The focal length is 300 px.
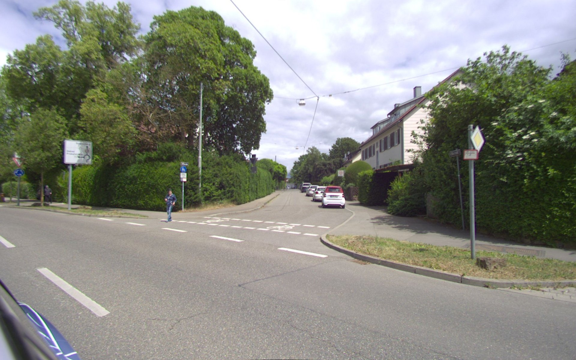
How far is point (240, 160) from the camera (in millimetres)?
24838

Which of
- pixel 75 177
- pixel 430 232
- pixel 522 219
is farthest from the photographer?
pixel 75 177

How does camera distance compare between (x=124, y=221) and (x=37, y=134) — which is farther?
(x=37, y=134)

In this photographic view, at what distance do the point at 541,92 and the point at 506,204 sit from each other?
10.5 feet

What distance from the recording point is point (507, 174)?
859 cm

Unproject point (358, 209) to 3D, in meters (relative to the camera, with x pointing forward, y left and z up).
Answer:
(19.78, -4.96, -1.94)

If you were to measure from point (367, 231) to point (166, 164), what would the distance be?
1421 centimetres

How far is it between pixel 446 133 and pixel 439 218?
11.5ft

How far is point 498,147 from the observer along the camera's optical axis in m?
8.64

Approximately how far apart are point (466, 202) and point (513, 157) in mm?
2484

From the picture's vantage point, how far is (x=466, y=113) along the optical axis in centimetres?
1016

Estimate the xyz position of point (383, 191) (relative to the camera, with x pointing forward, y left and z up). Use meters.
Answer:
(21.45, -7.19, -0.90)

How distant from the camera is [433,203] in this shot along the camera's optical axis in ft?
42.4

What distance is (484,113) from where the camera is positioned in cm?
1051

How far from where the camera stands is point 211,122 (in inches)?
979

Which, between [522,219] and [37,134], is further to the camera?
[37,134]

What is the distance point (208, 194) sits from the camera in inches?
814

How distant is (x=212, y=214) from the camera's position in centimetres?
1744

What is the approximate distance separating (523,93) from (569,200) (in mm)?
3418

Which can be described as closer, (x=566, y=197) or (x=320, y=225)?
(x=566, y=197)

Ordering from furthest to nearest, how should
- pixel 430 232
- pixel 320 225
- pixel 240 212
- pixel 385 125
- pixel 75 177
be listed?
pixel 385 125 → pixel 75 177 → pixel 240 212 → pixel 320 225 → pixel 430 232

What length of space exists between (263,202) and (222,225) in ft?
47.6

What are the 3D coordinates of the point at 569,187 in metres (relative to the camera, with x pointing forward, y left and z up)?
(7.61, -7.28, -0.21)
